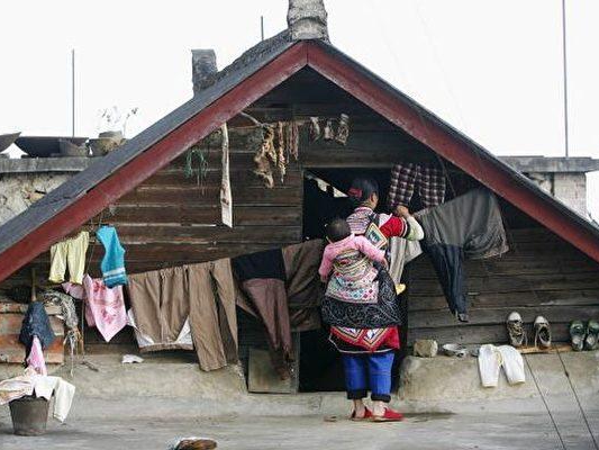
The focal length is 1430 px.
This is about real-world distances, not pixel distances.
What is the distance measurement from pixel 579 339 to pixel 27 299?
4.89 metres

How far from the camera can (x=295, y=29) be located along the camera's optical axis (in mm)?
11680

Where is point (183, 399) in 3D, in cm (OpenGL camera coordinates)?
(-100, -151, -1231)

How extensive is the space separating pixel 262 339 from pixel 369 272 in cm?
179

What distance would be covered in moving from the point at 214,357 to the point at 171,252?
106cm

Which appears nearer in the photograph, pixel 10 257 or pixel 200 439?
pixel 200 439

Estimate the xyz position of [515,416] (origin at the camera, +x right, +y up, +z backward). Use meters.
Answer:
(1.82, -1.61, -12.03)

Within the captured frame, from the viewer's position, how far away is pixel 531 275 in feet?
42.6

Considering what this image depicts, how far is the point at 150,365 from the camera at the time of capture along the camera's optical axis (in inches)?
489

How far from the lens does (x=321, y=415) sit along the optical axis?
40.3 feet

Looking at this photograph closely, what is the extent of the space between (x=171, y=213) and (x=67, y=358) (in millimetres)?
1583

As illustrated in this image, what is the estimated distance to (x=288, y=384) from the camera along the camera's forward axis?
1260 cm

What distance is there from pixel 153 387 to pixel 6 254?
1.84 metres

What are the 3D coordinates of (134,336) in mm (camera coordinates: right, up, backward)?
(-1463, -990, -12644)

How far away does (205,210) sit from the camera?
12.8m

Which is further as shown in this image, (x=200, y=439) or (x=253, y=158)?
(x=253, y=158)

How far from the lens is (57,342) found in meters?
12.2

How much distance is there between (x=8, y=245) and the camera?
37.1 feet

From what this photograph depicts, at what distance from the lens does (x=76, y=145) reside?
20070mm

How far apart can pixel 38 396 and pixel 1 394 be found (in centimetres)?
29
